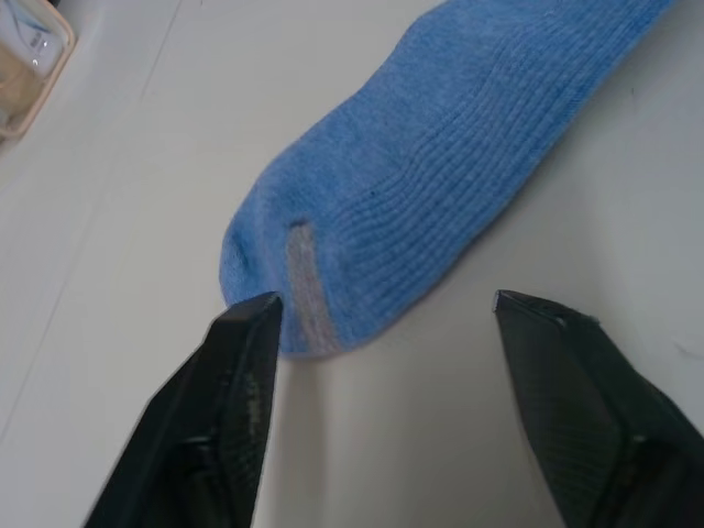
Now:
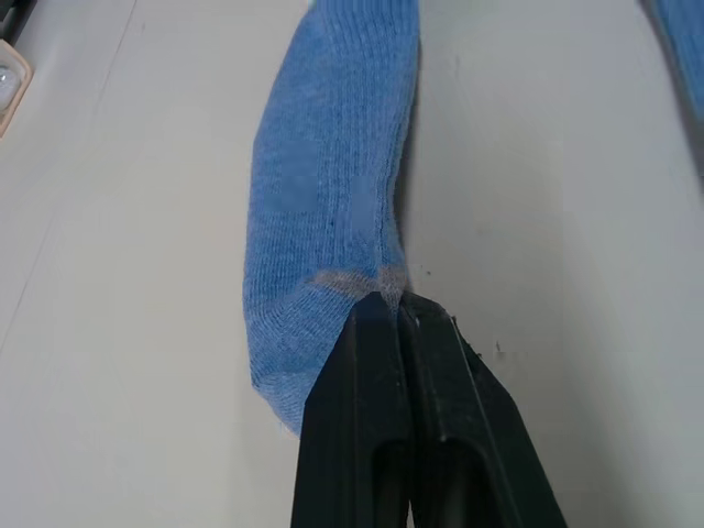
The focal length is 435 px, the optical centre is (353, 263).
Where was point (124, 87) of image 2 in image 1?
[177, 63]
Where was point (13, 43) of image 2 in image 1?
[58, 1]
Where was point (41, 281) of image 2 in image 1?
[76, 289]
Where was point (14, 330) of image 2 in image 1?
[44, 345]
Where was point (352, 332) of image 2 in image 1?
on the gripper
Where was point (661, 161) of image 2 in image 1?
out of view
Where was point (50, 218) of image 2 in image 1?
[88, 212]
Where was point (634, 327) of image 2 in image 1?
out of view
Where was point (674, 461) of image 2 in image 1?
out of view
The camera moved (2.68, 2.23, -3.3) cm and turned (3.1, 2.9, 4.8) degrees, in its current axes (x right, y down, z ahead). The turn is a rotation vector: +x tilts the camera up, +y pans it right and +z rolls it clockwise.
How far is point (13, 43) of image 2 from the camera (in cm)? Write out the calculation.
Same point in image 1: (58, 1)
Lens distortion: small
Corrected for the turn = (58, 1) rotated by (-3.1, -2.9, -4.8) degrees = (14, 49)
Parallax in y = 49 - 43 = 6 px, too small to triangulate
Depth by eye ≈ 43.3 cm
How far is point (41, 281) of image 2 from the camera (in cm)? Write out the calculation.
Same point in image 1: (76, 289)
Lens distortion: small
Corrected for the turn = (76, 289) rotated by (-3.1, -2.9, -4.8) degrees = (46, 339)
Parallax in y = 339 - 281 = 58 px
Pixels from centre = 339 - 263 = 76 px
Depth = (focal length · move down - pixels from centre · move ahead) / parallax = (435 · 2.23 - 76 · (-3.3)) / 58 = (970.05 - (-250.8)) / 58 = 1220.85 / 58 = 21.0 cm
